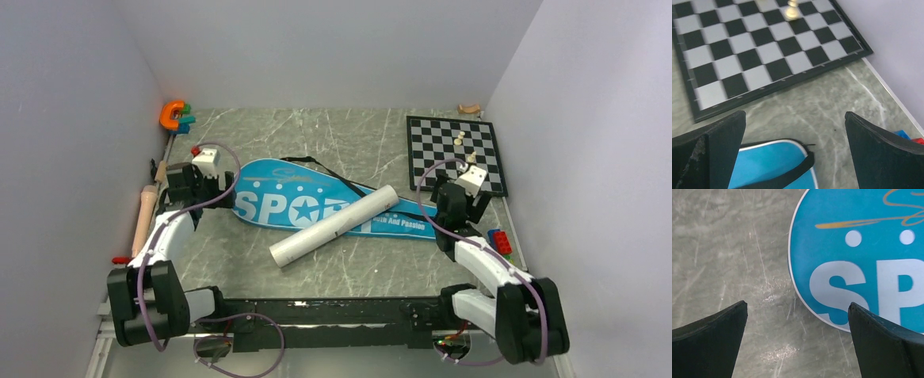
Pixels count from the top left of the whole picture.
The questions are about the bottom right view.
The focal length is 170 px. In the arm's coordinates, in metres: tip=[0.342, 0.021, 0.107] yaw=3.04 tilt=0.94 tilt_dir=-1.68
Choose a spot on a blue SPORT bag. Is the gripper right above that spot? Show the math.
Blue SPORT bag: at (882, 267)
Spot straight below the gripper: (799, 300)
Offset right in the picture ≈ 0.108 m
Offset up in the picture ≈ 0.044 m
Picture right, in the arm's axes = (cos(yaw), sin(yaw)) = (cos(3.04), sin(3.04)) = (-0.995, 0.101)
Picture up, in the arm's axes = (-sin(yaw), cos(yaw)) = (-0.101, -0.995)
Move = offset right × picture right + offset up × picture up = 0.108 × (-0.995, 0.101) + 0.044 × (-0.101, -0.995) = (-0.112, -0.033) m
New position = tip + move = (0.342, 0.021) + (-0.112, -0.033) = (0.230, -0.012) m
Distance to move = √((-0.112)² + (-0.033)²) = 0.117 m
Lined up (within 0.02 m)? 0.117 ≥ 0.02, so no
